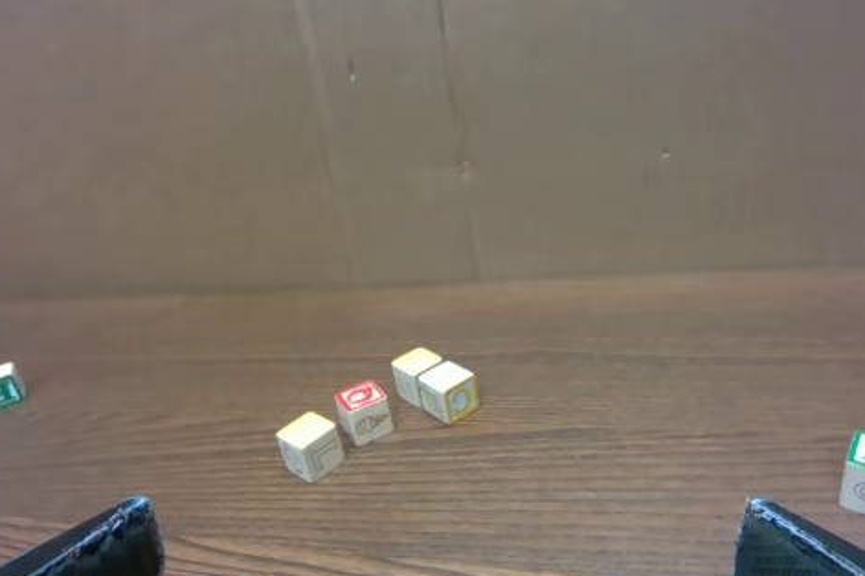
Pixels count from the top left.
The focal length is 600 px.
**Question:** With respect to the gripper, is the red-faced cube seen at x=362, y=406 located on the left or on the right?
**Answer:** left

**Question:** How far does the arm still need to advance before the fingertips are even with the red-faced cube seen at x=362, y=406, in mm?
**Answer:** 278 mm

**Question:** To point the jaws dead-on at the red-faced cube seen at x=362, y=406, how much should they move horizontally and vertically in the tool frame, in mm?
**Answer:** left: 59 mm and down: 160 mm

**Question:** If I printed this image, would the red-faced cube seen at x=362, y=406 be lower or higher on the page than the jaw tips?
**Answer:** higher

